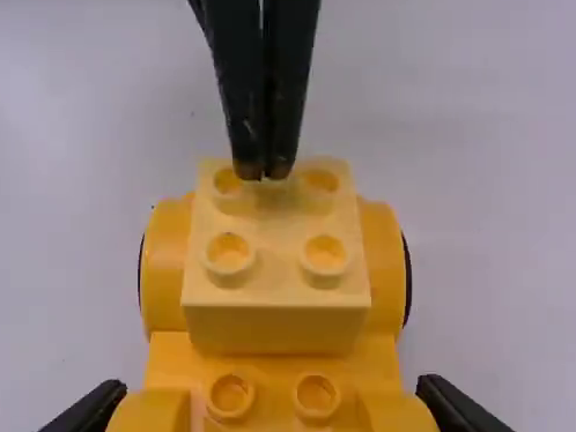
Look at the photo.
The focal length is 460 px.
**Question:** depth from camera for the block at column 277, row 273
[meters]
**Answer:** approx. 0.08 m

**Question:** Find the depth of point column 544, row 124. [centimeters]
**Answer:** approx. 17 cm

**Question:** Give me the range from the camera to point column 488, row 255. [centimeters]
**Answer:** approx. 13 cm

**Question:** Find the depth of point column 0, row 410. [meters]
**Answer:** approx. 0.10 m

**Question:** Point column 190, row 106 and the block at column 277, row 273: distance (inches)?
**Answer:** approx. 5 in

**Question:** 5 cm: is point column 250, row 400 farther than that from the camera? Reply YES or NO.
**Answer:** YES

